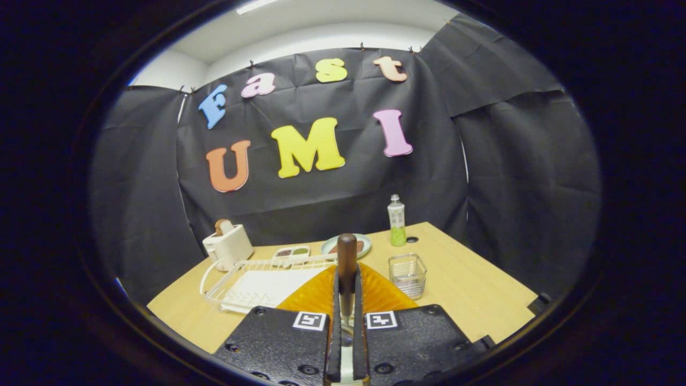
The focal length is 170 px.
- Let me know the depth of pixel [412, 207].
- 888mm
- Depth of pixel [239, 132] from the viewer?
- 755mm
- What is the distance between the camera and pixel [254, 138]?
- 775mm
- Pick the nearer of pixel [447, 211] and pixel [487, 151].
- pixel [487, 151]
- How much distance separates the camera from pixel [261, 104]?
- 747mm
- What depth does the camera see pixel [409, 144] at?
- 843mm
